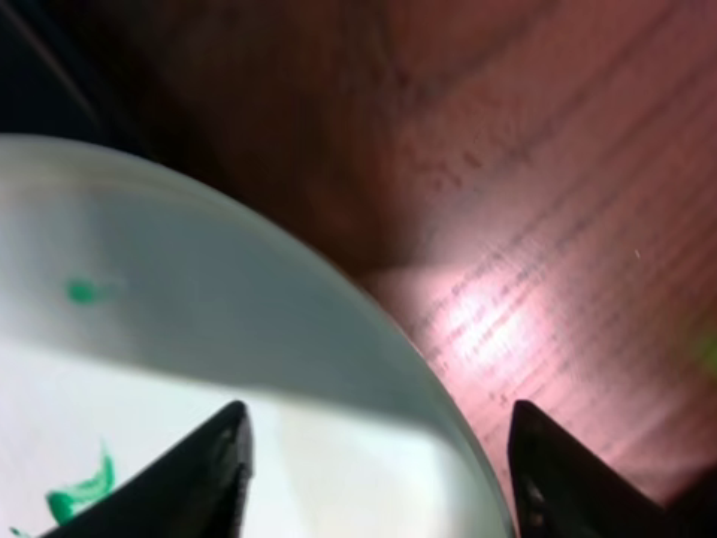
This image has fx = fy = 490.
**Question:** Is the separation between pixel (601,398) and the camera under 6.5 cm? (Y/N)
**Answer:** N.

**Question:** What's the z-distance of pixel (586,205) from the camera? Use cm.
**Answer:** 12.8 cm or so.

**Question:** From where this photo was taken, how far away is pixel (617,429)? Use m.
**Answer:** The depth is 0.150 m.

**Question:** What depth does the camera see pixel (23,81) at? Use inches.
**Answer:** That's 4.8 in.

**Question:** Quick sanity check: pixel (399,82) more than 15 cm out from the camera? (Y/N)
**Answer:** N.

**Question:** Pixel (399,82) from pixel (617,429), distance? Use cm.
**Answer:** roughly 12.4 cm

